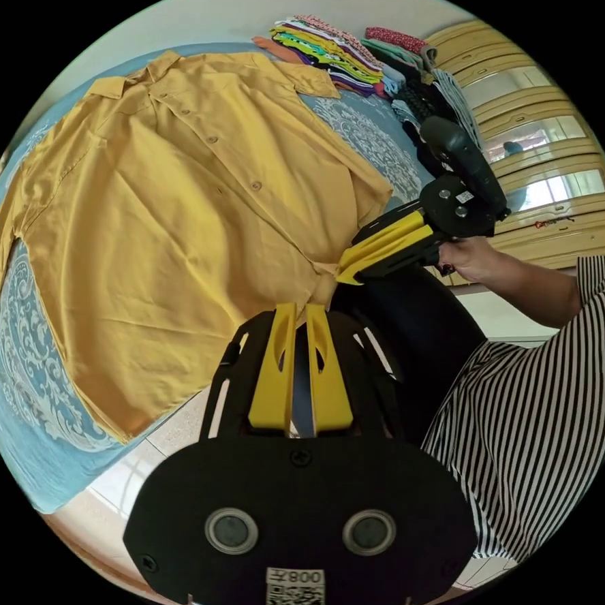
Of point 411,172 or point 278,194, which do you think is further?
point 411,172

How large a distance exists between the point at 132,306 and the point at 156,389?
0.378 ft

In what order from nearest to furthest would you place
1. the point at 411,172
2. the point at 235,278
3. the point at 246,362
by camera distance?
the point at 246,362
the point at 235,278
the point at 411,172

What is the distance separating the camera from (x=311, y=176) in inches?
13.78

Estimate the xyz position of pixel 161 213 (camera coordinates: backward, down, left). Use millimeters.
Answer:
(-225, -138, 212)

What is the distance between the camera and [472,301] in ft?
5.343

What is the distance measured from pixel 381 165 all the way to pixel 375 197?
21.6cm

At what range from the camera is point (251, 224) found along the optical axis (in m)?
0.288

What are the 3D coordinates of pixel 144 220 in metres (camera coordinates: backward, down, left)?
(-0.211, -0.126, 0.234)

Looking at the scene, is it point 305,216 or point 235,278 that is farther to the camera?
point 305,216

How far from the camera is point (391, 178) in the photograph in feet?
1.655

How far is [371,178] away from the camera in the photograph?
420 mm

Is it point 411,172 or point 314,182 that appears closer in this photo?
point 314,182

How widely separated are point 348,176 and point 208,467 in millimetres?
508

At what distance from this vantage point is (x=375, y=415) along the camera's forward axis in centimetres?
6.0

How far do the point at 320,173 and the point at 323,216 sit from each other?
11.2 centimetres

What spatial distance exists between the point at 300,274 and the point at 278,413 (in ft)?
0.852

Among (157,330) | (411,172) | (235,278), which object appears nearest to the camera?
(157,330)

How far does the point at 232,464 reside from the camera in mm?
41

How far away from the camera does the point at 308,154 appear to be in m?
0.352

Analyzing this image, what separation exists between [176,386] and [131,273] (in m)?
0.168

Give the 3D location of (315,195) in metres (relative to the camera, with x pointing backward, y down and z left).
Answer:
(-0.348, -0.212, -0.027)

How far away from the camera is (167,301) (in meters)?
0.218
